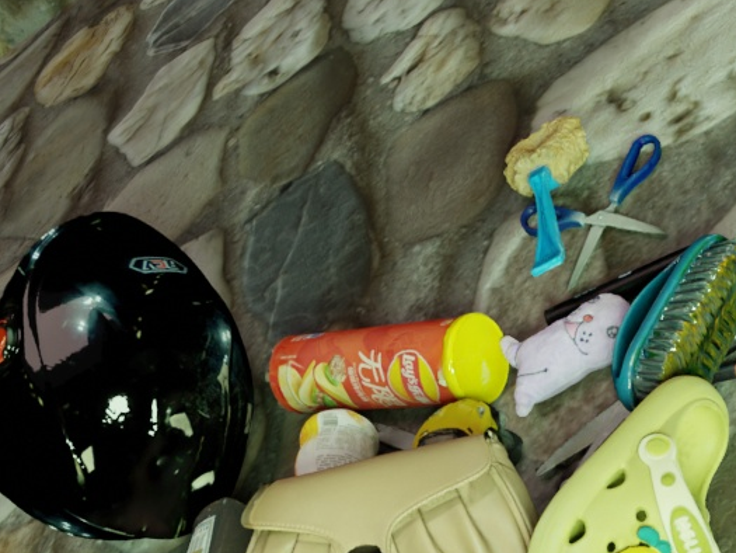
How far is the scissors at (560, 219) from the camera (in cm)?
105.5
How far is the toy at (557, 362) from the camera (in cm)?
94.1
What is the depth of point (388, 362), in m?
1.004
